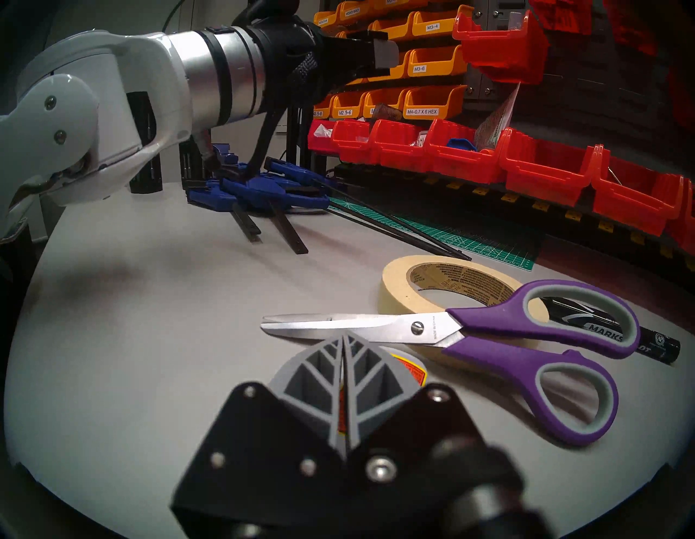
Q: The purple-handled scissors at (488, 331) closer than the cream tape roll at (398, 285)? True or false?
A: True.
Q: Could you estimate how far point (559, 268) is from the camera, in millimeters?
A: 304
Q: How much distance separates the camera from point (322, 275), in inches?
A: 9.1
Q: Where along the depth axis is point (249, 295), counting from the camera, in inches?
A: 7.6
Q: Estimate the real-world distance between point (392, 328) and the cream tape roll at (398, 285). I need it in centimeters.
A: 4.0
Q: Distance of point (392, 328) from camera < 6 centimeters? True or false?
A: False.
